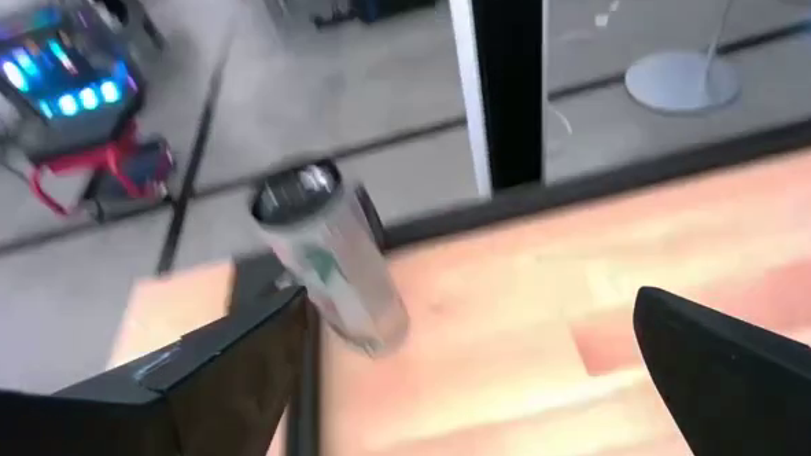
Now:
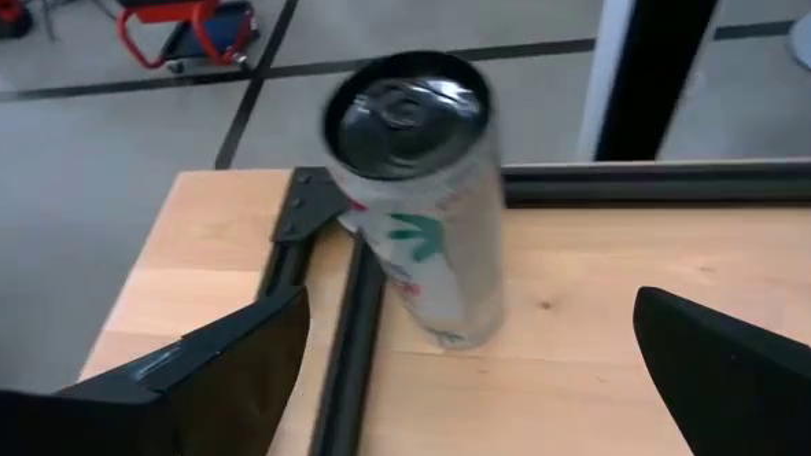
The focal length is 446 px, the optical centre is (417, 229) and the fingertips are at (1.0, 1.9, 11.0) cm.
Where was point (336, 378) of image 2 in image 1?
[295, 390]
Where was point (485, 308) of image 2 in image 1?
[386, 313]
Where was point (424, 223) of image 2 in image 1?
[319, 252]
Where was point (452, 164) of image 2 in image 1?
[319, 210]
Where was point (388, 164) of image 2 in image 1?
[292, 223]
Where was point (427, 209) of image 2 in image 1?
[318, 242]
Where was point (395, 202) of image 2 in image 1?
[300, 243]
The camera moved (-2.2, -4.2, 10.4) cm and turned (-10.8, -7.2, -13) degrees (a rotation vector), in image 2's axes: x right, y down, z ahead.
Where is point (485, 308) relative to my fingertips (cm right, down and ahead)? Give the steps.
Match in image 1: (386, 313)
Lens distortion: small
With the camera's turn undone = (386, 313) rotated by (10.8, 7.2, 13) degrees = (434, 226)
Shift in y = 226 − 308 = -82 px
Pixels from centre = 226 − 229 = -3 px
Depth = (focal length × move down − pixels from centre × move ahead) ÷ shift = (446 × (-4.2) − (-3) × 10.4) ÷ (-82) = (-1873.2 − (-31.2)) ÷ (-82) = -1842 ÷ (-82) = 22.5 cm
Right of the camera = (x − centre x) × depth ÷ focal length = (485 − 417) × 22.5 ÷ 446 = 3.4 cm
Down from the camera = (y − centre y) × depth ÷ focal length = (308 − 229) × 22.5 ÷ 446 = 4.0 cm
From the fingertips = (right, down, depth) − fingertips = (3.4, 4.0, 22.5) − (1.0, 1.9, 11.0) = (2.4, 2.1, 11.5) cm
Would the fingertips close on that exact spot? no
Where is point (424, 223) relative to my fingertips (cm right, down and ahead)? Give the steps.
Match in image 1: (319, 252)
Lens distortion: small
With the camera's turn undone = (319, 252) rotated by (10.8, 7.2, 13) degrees = (382, 152)
Shift in y = 152 − 223 = -71 px
Pixels from centre = 152 − 229 = -77 px
Depth = (focal length × move down − pixels from centre × move ahead) ÷ shift = (446 × (-4.2) − (-77) × 10.4) ÷ (-71) = (-1873.2 − (-800.8)) ÷ (-71) = -1072.4 ÷ (-71) = 15.1 cm
Right of the camera = (x − centre x) × depth ÷ focal length = (424 − 417) × 15.1 ÷ 446 = 0.2 cm
Down from the camera = (y − centre y) × depth ÷ focal length = (223 − 229) × 15.1 ÷ 446 = -0.2 cm
From the fingertips = (right, down, depth) − fingertips = (0.2, -0.2, 15.1) − (1.0, 1.9, 11.0) = (-0.8, -2.1, 4.1) cm
Would the fingertips close on that exact spot? no
